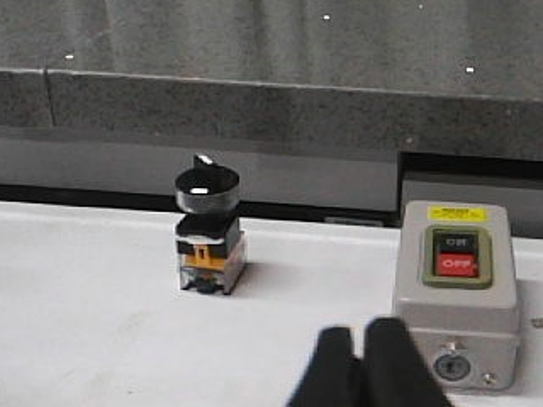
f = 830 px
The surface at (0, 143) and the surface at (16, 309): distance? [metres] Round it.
0.15

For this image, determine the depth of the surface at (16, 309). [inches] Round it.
19

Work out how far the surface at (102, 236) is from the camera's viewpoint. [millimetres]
542

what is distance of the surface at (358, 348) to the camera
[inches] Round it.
12

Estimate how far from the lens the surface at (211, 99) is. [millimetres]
516

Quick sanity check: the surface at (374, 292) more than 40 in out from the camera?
no

